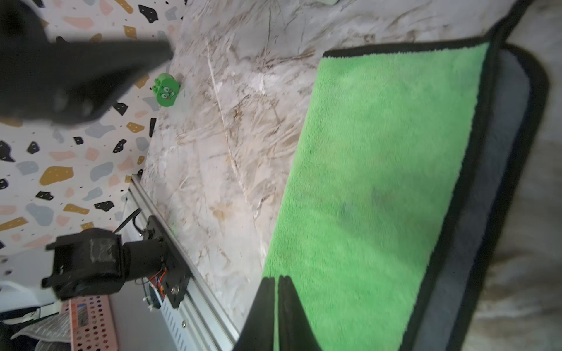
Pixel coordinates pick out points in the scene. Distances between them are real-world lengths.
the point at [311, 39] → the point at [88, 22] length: 52 cm.
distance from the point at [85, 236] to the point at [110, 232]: 3 cm.
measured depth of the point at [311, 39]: 23 cm.
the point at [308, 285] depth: 19 cm.
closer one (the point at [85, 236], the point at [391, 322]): The point at [391, 322].
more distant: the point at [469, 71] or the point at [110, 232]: The point at [110, 232].
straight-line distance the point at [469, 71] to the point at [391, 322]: 18 cm.
